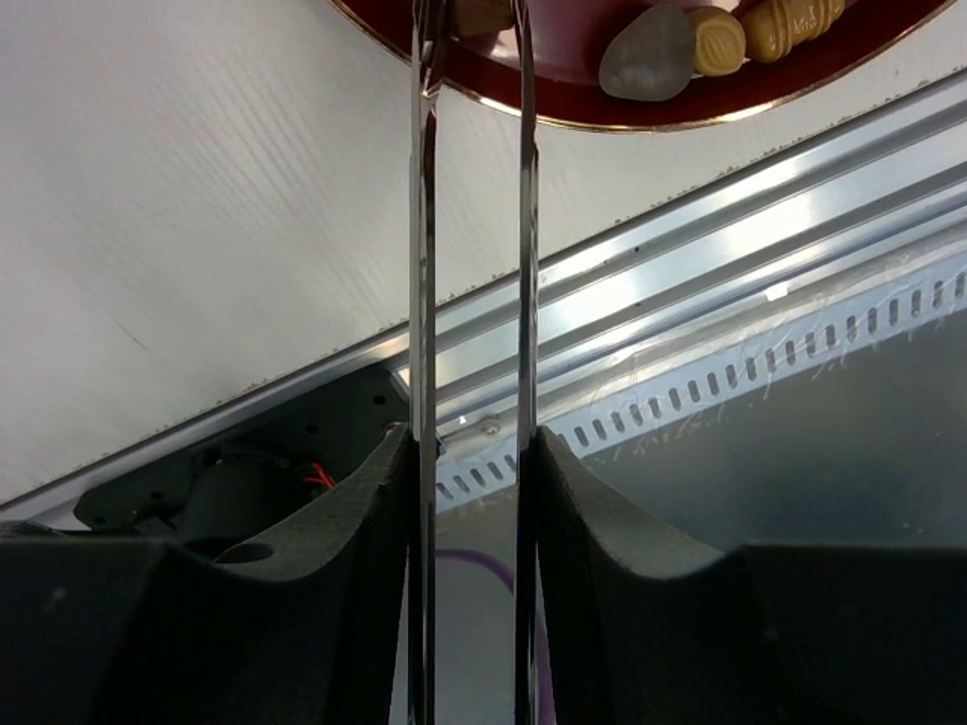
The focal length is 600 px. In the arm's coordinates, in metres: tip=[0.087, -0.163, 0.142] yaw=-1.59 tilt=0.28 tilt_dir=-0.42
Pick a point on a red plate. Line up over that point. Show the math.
Red plate: at (576, 30)
Spot straight below the gripper: (439, 229)
Offset right in the image ≈ 0.052 m
Offset up in the image ≈ 0.077 m
Image right, in the arm's axes = (cos(yaw), sin(yaw)) = (cos(-1.59), sin(-1.59)) = (-0.019, -1.000)
Image up, in the arm's axes = (-sin(yaw), cos(yaw)) = (1.000, -0.019)
Move = offset right * image right + offset up * image up = 0.052 * (-0.019, -1.000) + 0.077 * (1.000, -0.019) = (0.076, -0.053) m
Target = tip + move = (0.087, -0.163) + (0.076, -0.053) = (0.163, -0.216) m
Length of the move = sqrt(0.076^2 + (-0.053)^2) = 0.093 m
Lined up before moving (within 0.02 m)? 0.093 >= 0.02, so no
